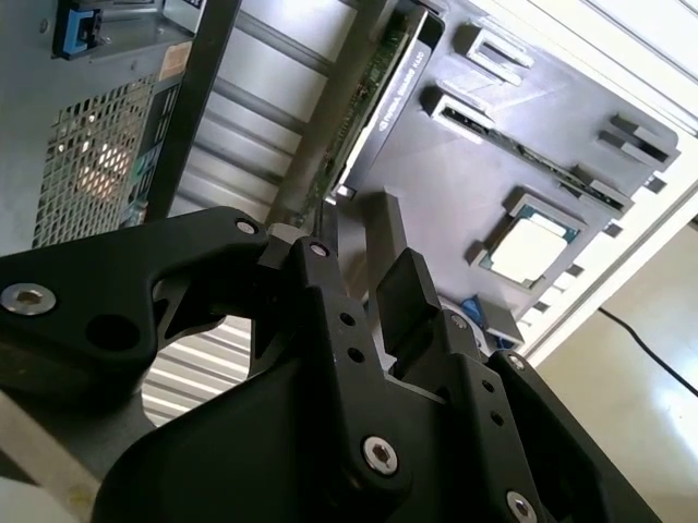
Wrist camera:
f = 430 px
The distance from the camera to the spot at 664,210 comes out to 30.5 centimetres.
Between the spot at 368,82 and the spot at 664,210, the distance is 24.1 centimetres.
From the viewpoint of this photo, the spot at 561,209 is 29.6 centimetres away.
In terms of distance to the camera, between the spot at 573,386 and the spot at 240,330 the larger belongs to the spot at 573,386.
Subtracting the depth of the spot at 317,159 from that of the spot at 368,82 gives -6.7 centimetres.
